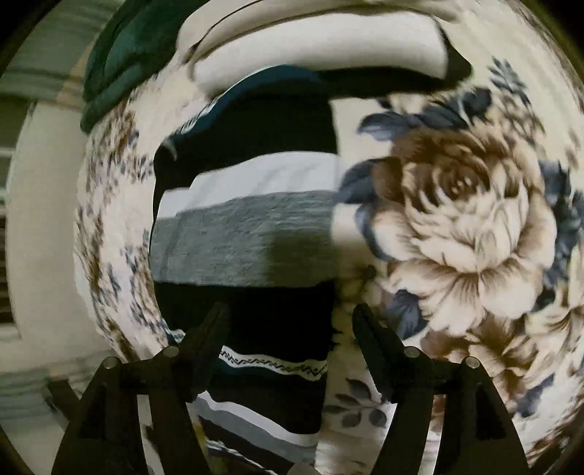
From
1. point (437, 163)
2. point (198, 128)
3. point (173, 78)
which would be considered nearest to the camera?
point (437, 163)

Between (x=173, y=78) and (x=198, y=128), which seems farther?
(x=173, y=78)

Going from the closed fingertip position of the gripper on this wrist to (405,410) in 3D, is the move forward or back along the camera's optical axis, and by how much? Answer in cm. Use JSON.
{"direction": "back", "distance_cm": 8.5}

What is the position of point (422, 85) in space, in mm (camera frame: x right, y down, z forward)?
(127, -156, 145)

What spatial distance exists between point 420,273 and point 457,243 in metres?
0.04

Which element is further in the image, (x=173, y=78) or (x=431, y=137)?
(x=173, y=78)

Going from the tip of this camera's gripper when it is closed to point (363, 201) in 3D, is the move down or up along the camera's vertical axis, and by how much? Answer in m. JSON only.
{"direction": "up", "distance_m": 0.075}

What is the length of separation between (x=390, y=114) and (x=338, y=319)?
19.5cm

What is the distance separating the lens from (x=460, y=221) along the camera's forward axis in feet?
0.45

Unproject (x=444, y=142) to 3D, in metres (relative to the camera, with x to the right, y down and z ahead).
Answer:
(0.131, -0.090, 0.143)

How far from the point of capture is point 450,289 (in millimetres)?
142

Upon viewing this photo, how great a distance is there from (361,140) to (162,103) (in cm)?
39.8

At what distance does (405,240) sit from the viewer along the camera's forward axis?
0.16 metres

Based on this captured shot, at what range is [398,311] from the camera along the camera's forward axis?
0.532ft

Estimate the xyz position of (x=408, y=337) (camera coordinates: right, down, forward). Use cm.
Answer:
(9.7, 7.5, 15.7)

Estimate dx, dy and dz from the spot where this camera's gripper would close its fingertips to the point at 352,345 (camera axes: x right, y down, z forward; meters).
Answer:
(0.052, 0.050, 0.048)

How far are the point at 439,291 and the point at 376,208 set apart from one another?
3.41 inches

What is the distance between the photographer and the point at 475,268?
13.2 centimetres

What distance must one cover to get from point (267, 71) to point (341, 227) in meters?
0.17

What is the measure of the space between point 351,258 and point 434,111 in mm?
162

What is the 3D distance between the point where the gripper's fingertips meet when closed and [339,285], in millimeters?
69

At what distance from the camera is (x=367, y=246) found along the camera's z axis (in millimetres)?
176

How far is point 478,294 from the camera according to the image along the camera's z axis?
0.13 m

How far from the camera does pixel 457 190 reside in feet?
0.45

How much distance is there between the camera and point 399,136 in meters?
0.16

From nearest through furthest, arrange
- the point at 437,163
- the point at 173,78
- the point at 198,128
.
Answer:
the point at 437,163
the point at 198,128
the point at 173,78
